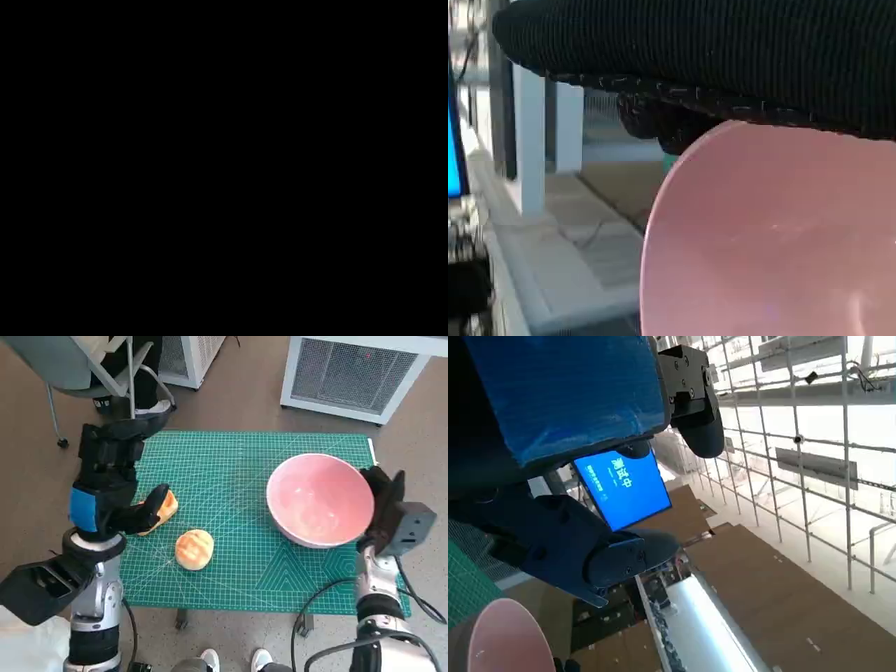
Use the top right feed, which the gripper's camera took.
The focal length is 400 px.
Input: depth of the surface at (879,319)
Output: 14.6 centimeters
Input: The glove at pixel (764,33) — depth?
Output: 5.8 centimeters
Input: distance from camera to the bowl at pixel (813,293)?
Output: 15.8 centimeters
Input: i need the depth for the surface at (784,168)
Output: 12.4 centimeters
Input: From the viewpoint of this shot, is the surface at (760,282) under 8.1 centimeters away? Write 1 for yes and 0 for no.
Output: 0
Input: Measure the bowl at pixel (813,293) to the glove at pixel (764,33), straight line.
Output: 12.9 centimeters
